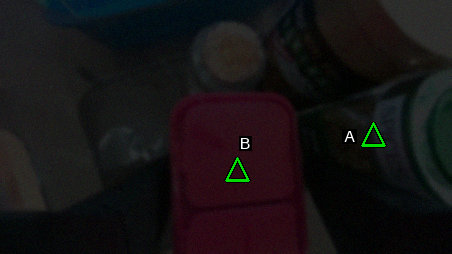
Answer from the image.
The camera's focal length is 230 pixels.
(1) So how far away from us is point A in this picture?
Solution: 7.7 cm
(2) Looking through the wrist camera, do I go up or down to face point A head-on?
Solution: Up
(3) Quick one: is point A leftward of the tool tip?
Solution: No
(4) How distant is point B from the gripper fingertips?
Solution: 3.2 cm
